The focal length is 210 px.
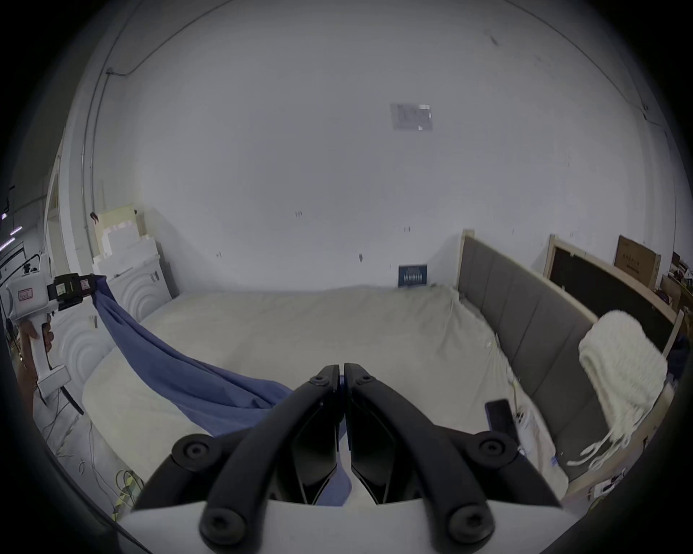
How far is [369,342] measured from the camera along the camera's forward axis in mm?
761

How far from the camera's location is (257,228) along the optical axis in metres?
1.16

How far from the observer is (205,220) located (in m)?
1.16

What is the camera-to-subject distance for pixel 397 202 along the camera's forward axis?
1048 millimetres

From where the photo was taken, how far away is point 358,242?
3.784ft

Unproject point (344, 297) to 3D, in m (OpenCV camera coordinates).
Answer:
(-0.012, 0.108, 1.119)

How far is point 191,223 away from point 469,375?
5.865ft

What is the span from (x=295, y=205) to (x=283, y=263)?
1.203 ft

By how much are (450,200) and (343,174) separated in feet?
2.01

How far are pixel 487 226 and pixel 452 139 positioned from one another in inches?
21.95

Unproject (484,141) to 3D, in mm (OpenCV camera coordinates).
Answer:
(793, -790, 838)

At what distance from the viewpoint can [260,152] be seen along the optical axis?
97.9 centimetres

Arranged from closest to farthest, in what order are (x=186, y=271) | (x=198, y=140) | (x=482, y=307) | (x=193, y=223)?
(x=482, y=307) < (x=198, y=140) < (x=193, y=223) < (x=186, y=271)

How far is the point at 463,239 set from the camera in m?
1.01

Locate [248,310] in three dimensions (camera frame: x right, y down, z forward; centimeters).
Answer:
(-54.2, 18.2, 103.6)

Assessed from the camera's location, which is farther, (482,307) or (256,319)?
(256,319)

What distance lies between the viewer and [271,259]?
1.24m

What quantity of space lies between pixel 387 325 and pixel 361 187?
71.8cm

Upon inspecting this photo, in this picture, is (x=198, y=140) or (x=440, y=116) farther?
(x=198, y=140)

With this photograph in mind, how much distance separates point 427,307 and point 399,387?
1.559ft

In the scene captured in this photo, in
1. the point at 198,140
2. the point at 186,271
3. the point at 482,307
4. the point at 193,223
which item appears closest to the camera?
the point at 482,307

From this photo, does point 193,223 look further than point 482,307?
Yes

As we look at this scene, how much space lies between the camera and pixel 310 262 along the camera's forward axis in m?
1.22
